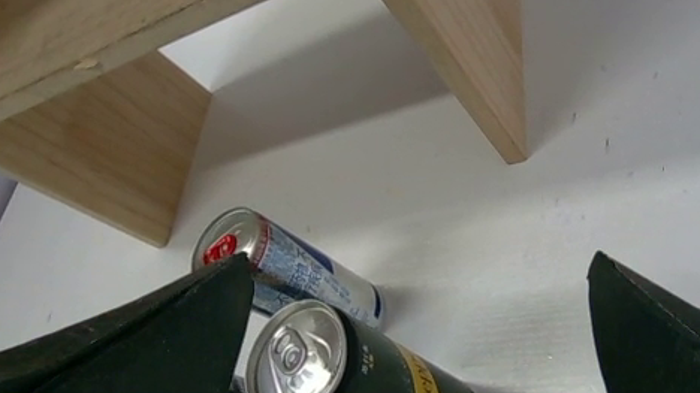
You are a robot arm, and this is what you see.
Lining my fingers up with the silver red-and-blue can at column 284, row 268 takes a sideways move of 3 inches left.
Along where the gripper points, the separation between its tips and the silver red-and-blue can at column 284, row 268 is 4 inches.
